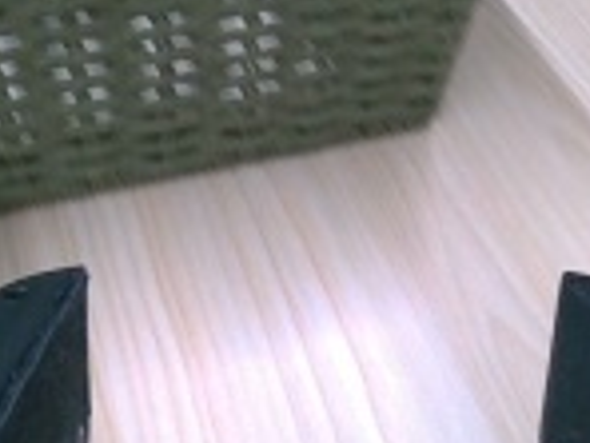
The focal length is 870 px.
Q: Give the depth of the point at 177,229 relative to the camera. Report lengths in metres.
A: 0.304 metres, roughly.
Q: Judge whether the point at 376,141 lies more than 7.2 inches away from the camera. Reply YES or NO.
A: YES
